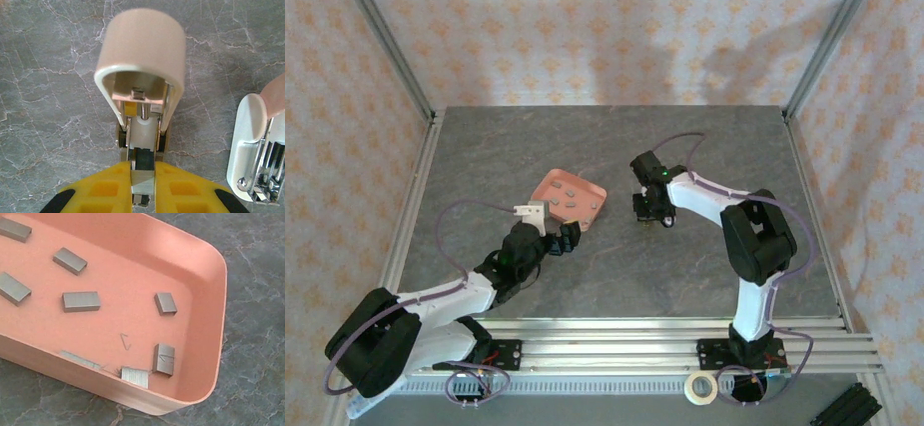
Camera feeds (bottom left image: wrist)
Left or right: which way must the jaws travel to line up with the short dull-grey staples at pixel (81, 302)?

left

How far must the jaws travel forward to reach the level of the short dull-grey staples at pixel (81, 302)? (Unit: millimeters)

130

